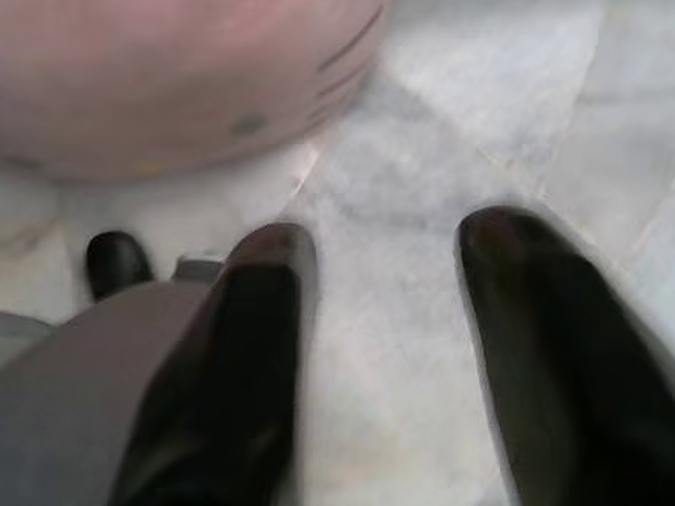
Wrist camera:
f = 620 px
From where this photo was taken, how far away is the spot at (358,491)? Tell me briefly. It's roughly 64.4 centimetres from the lens.
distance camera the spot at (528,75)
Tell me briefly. I'd estimate 59.6 centimetres.
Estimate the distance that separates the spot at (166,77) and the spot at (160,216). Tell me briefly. Best guess: 26.9 centimetres.
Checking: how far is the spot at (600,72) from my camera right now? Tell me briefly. It's 59.4 centimetres away.
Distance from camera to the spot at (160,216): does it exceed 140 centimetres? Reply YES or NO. NO
